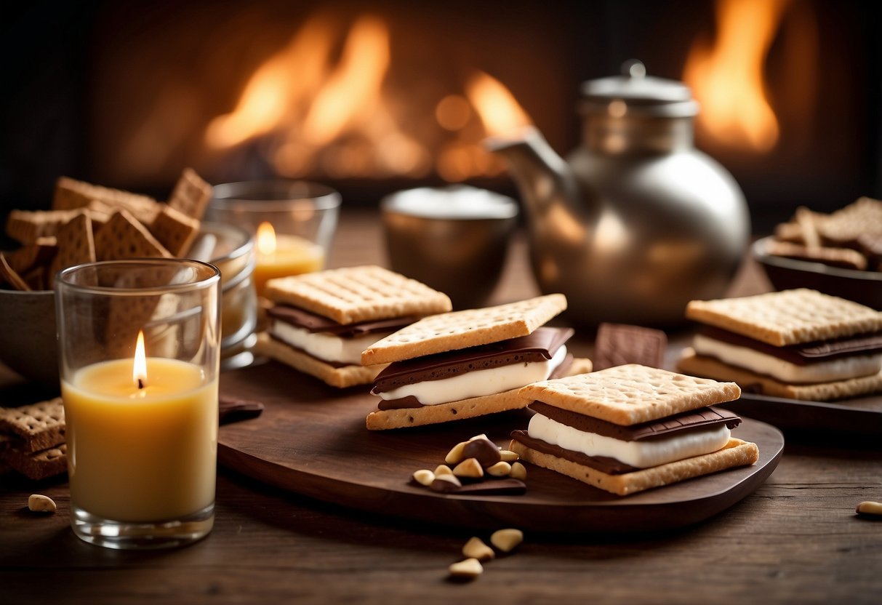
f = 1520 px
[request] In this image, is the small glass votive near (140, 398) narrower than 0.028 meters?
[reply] No
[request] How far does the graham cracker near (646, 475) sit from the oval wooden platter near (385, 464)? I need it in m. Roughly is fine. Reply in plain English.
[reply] About 0.09 meters, straight-line.
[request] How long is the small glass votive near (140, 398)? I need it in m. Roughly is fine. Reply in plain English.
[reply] Somewhere around 0.09 meters.
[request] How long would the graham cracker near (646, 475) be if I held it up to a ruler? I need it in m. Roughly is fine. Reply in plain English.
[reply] Estimated 0.08 meters.
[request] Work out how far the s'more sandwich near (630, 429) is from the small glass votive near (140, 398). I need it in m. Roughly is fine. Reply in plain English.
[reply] Close to 0.16 meters.
